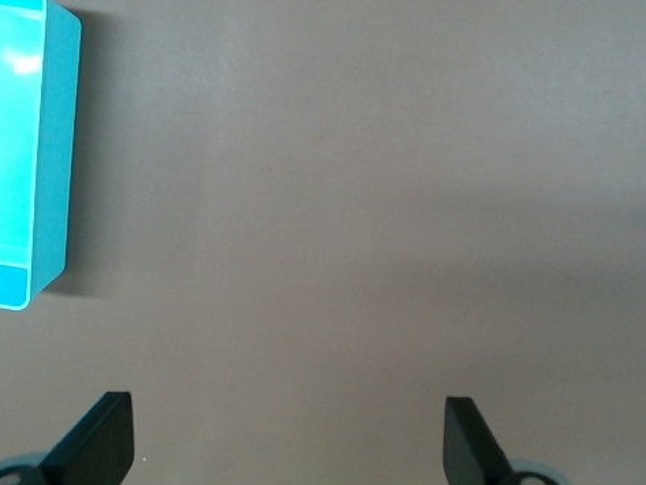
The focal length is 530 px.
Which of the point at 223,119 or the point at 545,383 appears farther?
the point at 545,383

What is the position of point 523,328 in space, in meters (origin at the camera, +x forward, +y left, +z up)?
(0.670, -0.254, -0.108)

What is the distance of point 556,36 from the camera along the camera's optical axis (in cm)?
59.3

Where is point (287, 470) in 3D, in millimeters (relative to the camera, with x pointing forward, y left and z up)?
(709, 47, -302)

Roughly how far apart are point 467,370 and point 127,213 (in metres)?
0.466

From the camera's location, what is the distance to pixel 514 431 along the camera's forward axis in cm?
70.1

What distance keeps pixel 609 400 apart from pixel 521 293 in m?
0.197

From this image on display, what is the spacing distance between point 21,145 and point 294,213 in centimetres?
32.8

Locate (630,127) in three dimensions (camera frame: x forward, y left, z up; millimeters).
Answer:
(617, -364, 136)

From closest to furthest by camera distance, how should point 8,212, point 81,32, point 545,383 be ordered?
point 81,32 → point 8,212 → point 545,383

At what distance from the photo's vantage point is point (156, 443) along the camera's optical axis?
69.8cm

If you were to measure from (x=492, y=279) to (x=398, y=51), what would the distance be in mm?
297

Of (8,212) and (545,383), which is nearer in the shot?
(8,212)

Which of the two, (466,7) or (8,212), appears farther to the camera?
(8,212)

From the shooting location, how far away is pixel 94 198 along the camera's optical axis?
0.627m

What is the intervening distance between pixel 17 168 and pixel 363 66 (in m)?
0.422

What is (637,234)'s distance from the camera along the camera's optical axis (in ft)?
2.119

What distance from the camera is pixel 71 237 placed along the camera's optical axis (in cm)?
63.7

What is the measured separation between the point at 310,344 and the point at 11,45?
492 mm

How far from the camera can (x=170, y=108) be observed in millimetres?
605

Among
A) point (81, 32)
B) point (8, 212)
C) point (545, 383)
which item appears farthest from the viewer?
point (545, 383)

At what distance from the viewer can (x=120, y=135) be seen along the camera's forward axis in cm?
61.1

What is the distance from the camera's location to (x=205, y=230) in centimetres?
63.7
